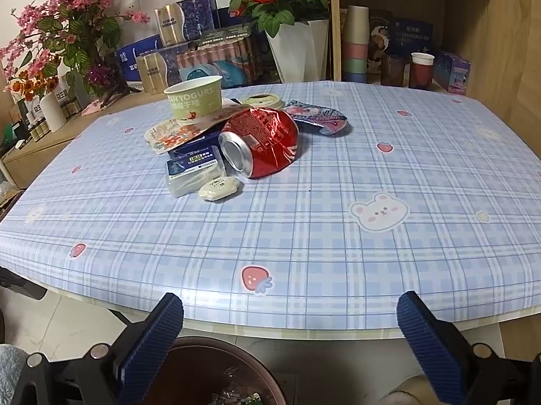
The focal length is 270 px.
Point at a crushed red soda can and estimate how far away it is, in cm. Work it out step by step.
Pixel: (258, 139)
Edge pixels: (226, 158), (295, 123)
Size in pixels = sqrt((295 - 226)^2 + (158 - 123)^2) = 77 px
True size ≈ 10.4 cm
Distance from the camera = focal length * true size / size in pixels = 270 * 10.4 / 77 = 36.5 cm
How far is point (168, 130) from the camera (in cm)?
38.5
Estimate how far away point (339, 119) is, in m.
0.396
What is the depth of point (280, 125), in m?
0.346
